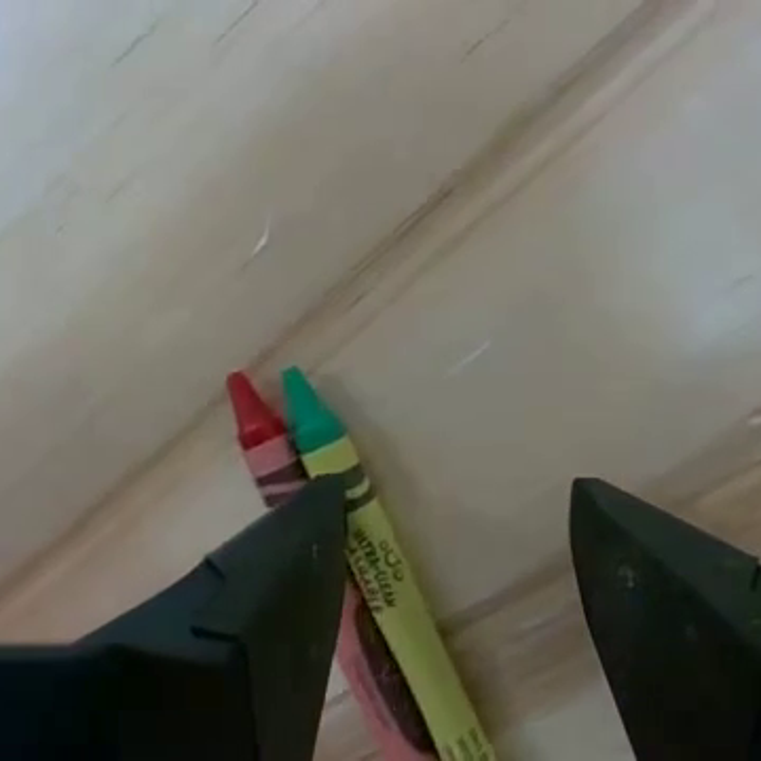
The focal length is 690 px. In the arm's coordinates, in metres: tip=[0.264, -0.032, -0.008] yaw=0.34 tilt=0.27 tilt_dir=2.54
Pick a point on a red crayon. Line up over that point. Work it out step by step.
Red crayon: at (396, 721)
Where the gripper would land: (464, 499)
Gap right in the picture ~ -0.010 m
Gap up in the picture ~ -0.038 m
Picture right, in the arm's axes = (cos(yaw), sin(yaw)) = (cos(0.34), sin(0.34)) = (0.943, 0.333)
Picture up, in the arm's axes = (-sin(yaw), cos(yaw)) = (-0.333, 0.943)
Move = gap right * picture right + gap up * picture up = -0.010 * (0.943, 0.333) + (-0.038) * (-0.333, 0.943) = (0.003, -0.039) m
Goal = tip + move = (0.264, -0.032) + (0.003, -0.039) = (0.267, -0.071) m
Length of the move = sqrt(0.003**2 + (-0.039)**2) = 0.039 m
Lined up already (within 0.02 m)? 0.039 >= 0.02, so no
